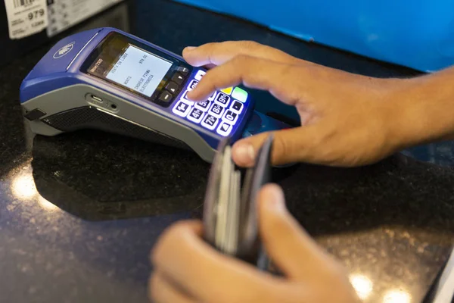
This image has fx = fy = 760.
Depth estimate for the black leather wallet at (236, 205), please. Measure in mm. Roughly is fine. Number only.

410

The blue payment terminal at (134, 95) is how far from the camera (mm)? Roughly is fine. Number only.

547

Report the depth value at the surface at (280, 80). Measure in mm. Roughly is fine. Number only.

551

How far does the camera sit from the surface at (349, 53) (mm)? Roughly is fine. Number only.

758

I want to know how far the surface at (79, 60) is from the camera. Measure in mm. Roughly is fine. Number only.

554

I'd like the distance from the camera to the surface at (158, 113). Measure in mm. Roughly is fine. Number only.

545

What's the straight distance from the black leather wallet at (236, 205) over to the blue payment terminal at (134, 95) (mm)? Roughly is fine. Number only.

170

